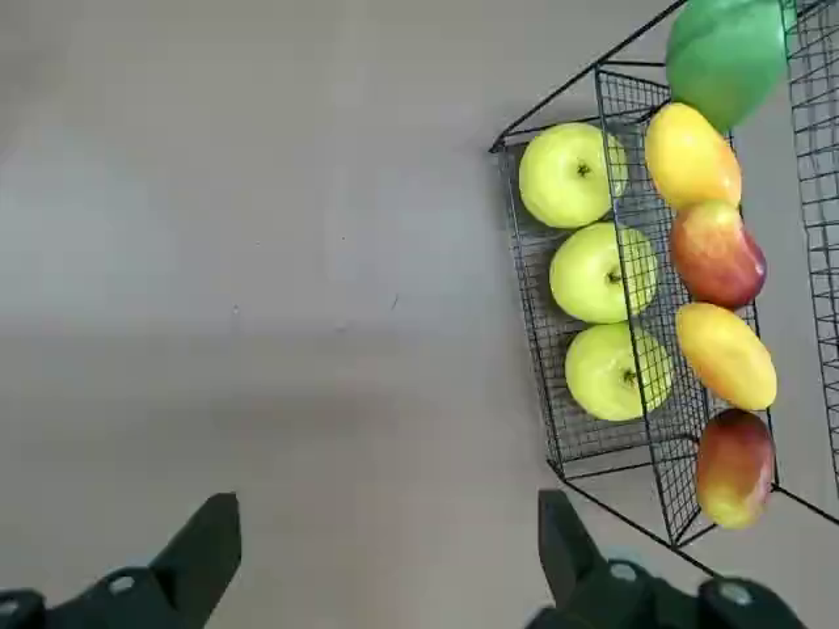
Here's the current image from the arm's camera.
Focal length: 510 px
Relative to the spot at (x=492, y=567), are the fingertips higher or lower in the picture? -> higher
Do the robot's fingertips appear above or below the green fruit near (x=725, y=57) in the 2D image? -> below
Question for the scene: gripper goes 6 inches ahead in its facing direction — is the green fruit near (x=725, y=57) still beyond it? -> yes
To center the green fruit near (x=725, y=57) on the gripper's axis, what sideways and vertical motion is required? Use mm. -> right 213 millimeters and up 207 millimeters
